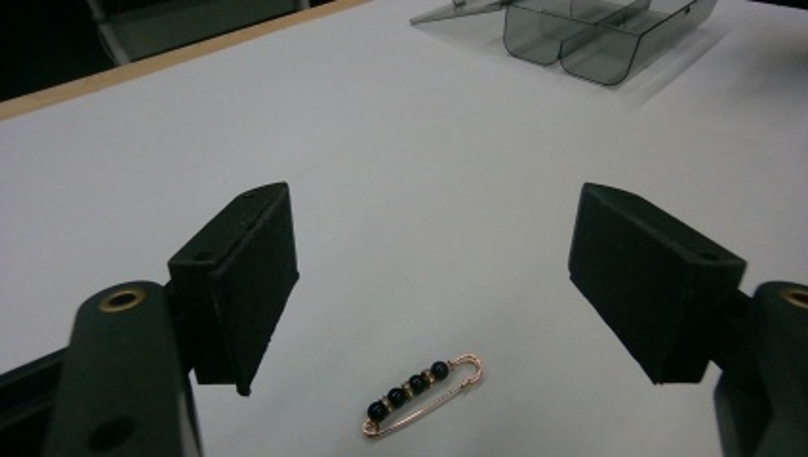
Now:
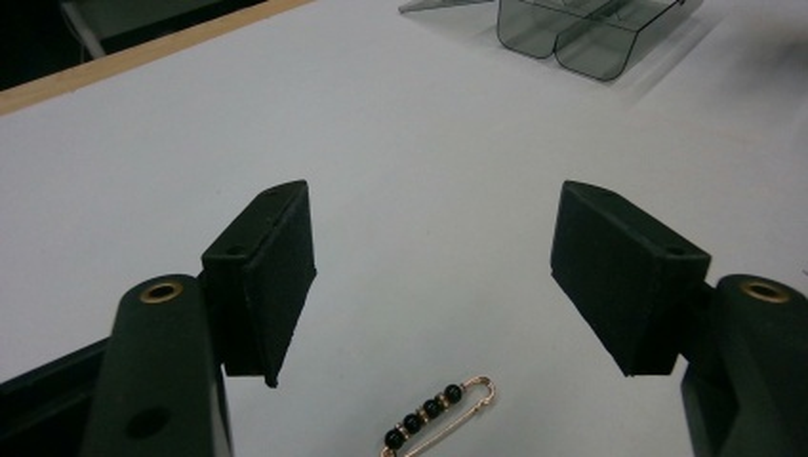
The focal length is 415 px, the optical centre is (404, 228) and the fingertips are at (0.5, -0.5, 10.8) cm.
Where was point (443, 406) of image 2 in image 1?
[428, 381]
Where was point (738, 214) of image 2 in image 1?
[744, 212]
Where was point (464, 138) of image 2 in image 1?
[466, 137]
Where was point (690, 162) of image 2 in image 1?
[695, 162]
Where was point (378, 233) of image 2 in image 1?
[373, 226]
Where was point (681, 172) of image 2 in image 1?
[685, 171]
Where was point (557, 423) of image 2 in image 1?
[545, 404]
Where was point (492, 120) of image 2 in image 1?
[495, 121]
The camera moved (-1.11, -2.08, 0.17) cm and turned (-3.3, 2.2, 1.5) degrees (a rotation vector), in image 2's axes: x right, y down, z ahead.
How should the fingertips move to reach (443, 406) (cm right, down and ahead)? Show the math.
Match in image 1: (428, 381)
Lens distortion: small
With the camera's turn undone = (428, 381) rotated by (3.3, -2.2, -1.5) degrees = (415, 354)
Shift in y = 354 - 406 = -52 px
Pixels from centre = 354 - 228 = 126 px
Depth = (focal length · move down - pixels from centre · move ahead) / shift = (415 · (-2.08) - 126 · 0.17) / (-52) = (-863.2 - 21.42) / (-52) = -884.62 / (-52) = 17.0 cm
Right of the camera = (x - centre x) · depth / focal length = (443 - 404) · 17.0 / 415 = 1.6 cm
Down from the camera = (y - centre y) · depth / focal length = (406 - 228) · 17.0 / 415 = 7.3 cm
From the fingertips = (right, down, depth) - fingertips = (1.6, 7.3, 17.0) - (0.5, -0.5, 10.8) = (1.1, 7.8, 6.2) cm
Would the fingertips close on that exact spot? no
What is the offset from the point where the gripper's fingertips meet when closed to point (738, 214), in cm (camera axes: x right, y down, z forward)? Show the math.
Match in image 1: (744, 212)
Lens distortion: small
With the camera's turn undone = (744, 212) rotated by (3.3, -2.2, -1.5) degrees = (719, 180)
Shift in y = 180 - 214 = -34 px
Pixels from centre = 180 - 228 = -48 px
Depth = (focal length · move down - pixels from centre · move ahead) / shift = (415 · (-2.08) - (-48) · 0.17) / (-34) = (-863.2 - (-8.16)) / (-34) = -855.04 / (-34) = 25.1 cm
Right of the camera ≈ 20.5 cm
Down from the camera ≈ -0.9 cm
From the fingertips = (right, down, depth) - fingertips = (20.5, -0.9, 25.1) - (0.5, -0.5, 10.8) = (20.0, -0.4, 14.3) cm
Would the fingertips close on that exact spot? no
